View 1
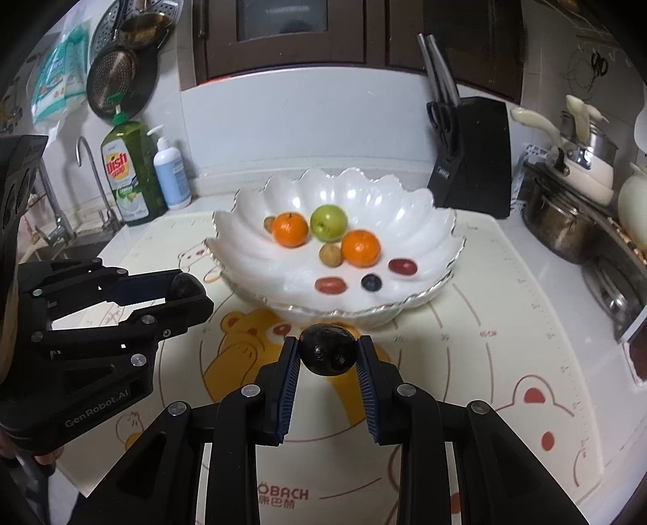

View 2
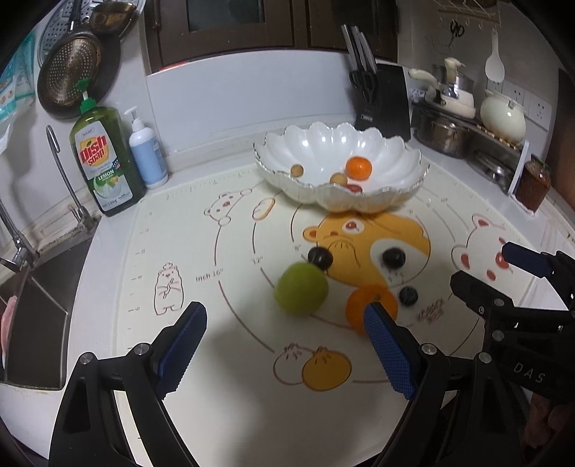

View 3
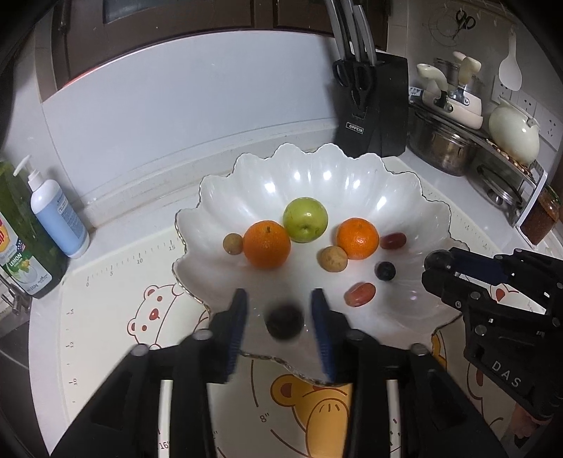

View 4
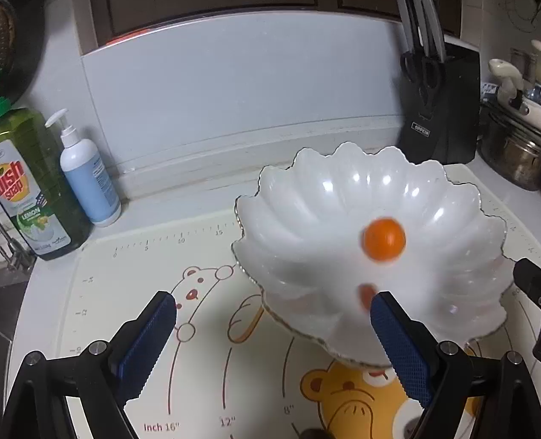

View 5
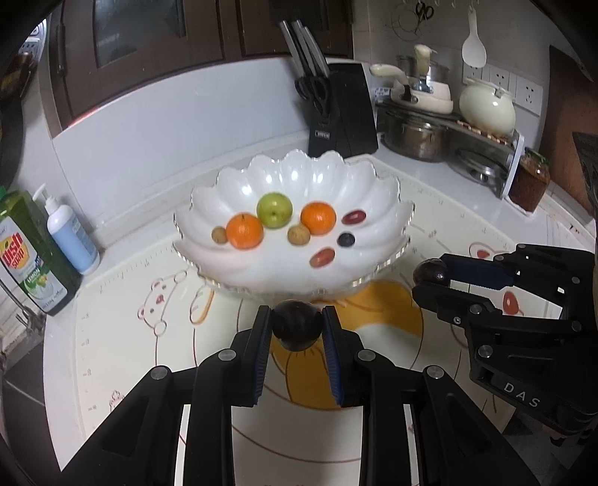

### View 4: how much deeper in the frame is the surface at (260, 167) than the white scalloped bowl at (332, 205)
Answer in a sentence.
That's about 11 centimetres.

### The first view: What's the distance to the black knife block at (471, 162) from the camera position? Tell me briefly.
Close to 33 centimetres.

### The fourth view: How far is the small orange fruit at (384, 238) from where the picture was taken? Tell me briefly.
Roughly 25 centimetres from the viewpoint.

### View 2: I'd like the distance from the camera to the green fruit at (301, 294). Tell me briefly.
Around 18 centimetres.

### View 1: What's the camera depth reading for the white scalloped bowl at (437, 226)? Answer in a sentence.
It's about 28 centimetres away.

